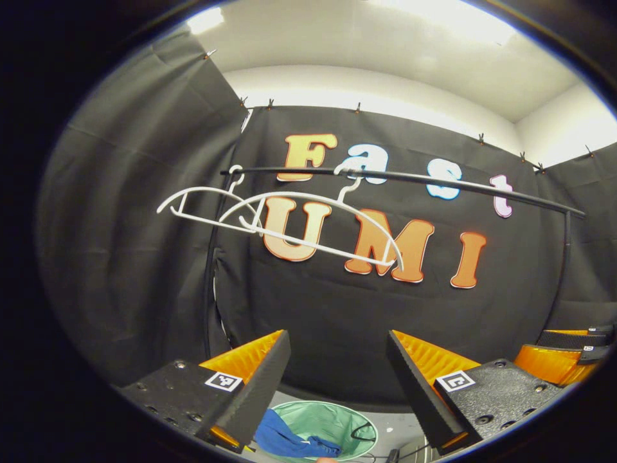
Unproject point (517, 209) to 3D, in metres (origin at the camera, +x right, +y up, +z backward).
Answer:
(0.956, 0.123, -0.576)

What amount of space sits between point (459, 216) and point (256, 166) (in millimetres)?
1032

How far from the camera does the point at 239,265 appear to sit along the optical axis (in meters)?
1.022

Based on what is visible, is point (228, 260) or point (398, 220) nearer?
point (398, 220)

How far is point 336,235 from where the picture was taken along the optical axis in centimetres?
86.5

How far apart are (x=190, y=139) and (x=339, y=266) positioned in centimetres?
94.4

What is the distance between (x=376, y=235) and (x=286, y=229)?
1.288 feet

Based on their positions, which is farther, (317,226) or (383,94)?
(383,94)

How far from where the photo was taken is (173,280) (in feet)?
2.491

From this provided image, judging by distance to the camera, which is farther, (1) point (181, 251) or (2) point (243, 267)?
(2) point (243, 267)

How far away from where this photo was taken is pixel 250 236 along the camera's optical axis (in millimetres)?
1051

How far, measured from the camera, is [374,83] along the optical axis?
137.9 cm

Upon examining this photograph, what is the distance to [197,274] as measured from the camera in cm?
90.3

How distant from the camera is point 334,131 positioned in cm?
94.7

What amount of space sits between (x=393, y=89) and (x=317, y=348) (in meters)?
2.267

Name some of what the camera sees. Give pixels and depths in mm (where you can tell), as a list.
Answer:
- hamper (336, 422)
- blue clothes (285, 440)
- black rail (445, 182): 321 mm

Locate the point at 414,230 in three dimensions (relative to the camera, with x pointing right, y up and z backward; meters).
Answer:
(0.450, 0.006, -0.789)

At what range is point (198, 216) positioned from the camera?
89.7 centimetres
